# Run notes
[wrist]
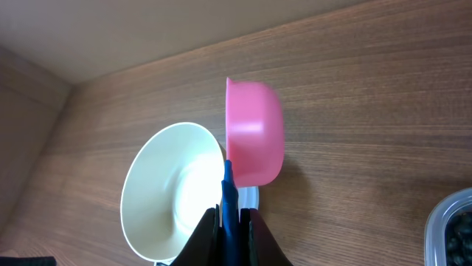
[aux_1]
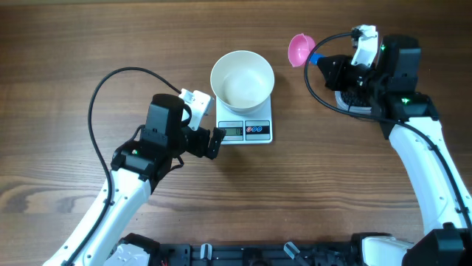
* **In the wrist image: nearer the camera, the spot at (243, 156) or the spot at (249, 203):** The spot at (243, 156)
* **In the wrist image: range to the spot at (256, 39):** 461 mm
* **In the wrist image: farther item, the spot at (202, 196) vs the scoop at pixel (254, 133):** The spot at (202, 196)
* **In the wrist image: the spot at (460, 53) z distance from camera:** 272 mm
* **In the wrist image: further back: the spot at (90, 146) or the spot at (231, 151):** The spot at (90, 146)
